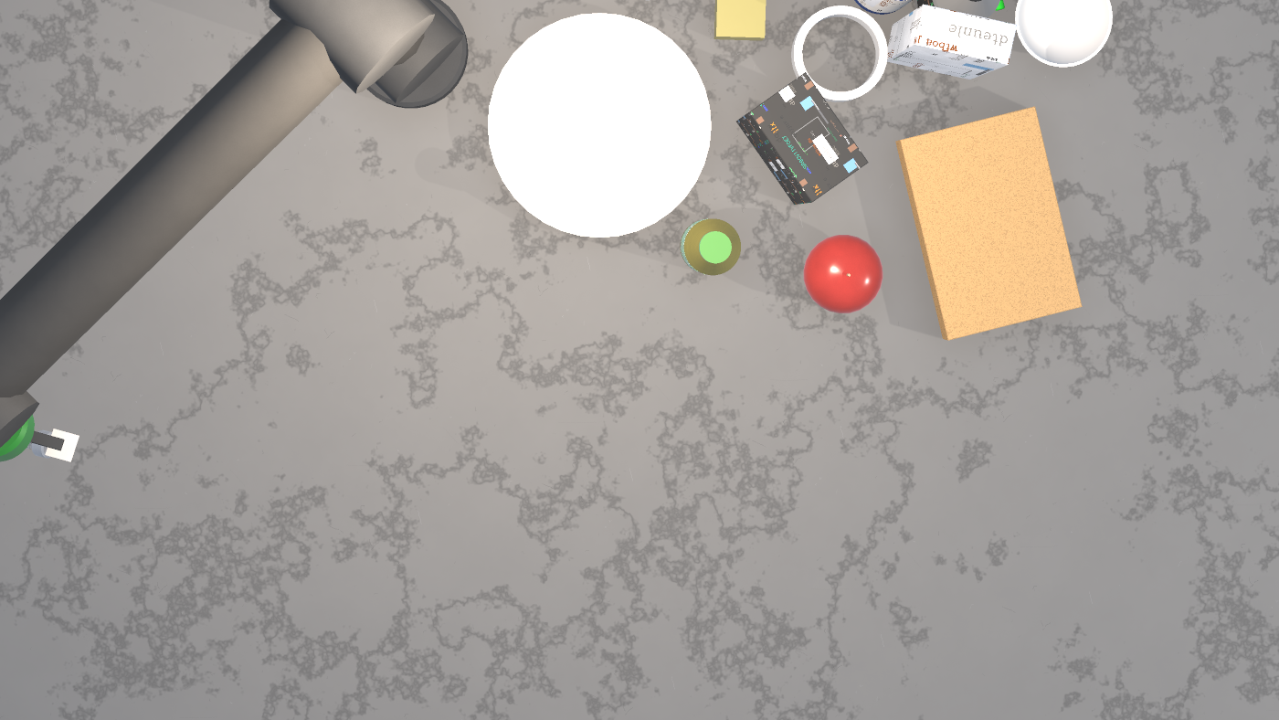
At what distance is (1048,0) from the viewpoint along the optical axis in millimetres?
2016

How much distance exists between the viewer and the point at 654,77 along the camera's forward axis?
2006 mm

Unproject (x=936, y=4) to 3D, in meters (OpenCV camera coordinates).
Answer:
(0.279, -0.334, 1.909)

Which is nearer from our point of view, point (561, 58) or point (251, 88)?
point (251, 88)

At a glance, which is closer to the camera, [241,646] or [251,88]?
[251,88]

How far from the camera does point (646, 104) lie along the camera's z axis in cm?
201.1

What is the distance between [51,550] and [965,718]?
935 mm

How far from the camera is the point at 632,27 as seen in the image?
1.993 metres

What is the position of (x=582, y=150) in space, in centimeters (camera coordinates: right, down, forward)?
(-5.7, -20.8, 201.3)

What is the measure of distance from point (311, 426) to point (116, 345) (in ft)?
0.684

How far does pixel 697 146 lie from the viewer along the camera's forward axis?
78.86 inches

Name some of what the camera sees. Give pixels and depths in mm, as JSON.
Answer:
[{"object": "plate", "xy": [599, 125], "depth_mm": 2011}]

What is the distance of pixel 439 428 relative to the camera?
6.660 feet

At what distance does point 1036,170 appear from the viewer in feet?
6.557

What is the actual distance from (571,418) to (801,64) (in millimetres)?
418

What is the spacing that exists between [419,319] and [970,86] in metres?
0.596

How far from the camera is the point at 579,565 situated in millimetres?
2043
